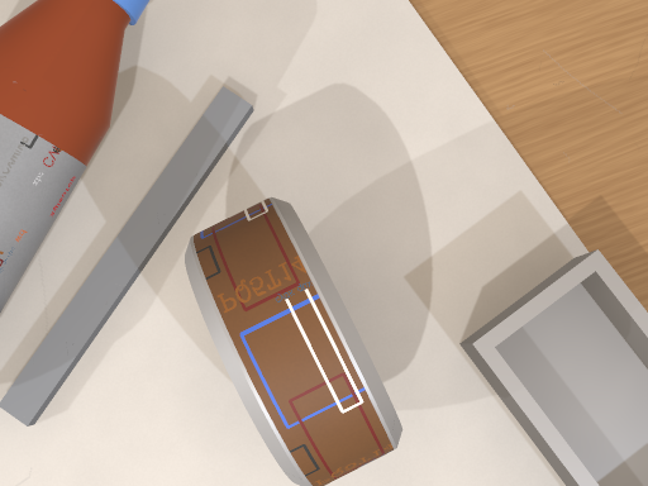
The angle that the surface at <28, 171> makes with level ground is 46°.
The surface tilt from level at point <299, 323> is 4°.
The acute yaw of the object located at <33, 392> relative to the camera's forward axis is 39°.
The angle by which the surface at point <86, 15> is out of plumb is 58°.
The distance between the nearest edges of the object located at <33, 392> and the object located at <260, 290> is 2.7cm.
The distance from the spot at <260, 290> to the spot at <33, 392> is 11.8cm.
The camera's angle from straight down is 7°.
